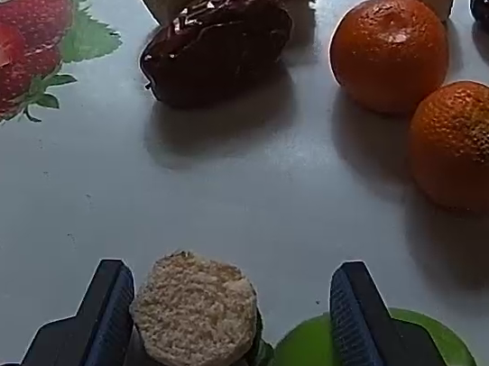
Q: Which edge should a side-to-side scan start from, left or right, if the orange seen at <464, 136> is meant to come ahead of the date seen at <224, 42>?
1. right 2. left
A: 1
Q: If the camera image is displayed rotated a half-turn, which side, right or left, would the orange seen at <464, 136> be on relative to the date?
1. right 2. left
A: 2
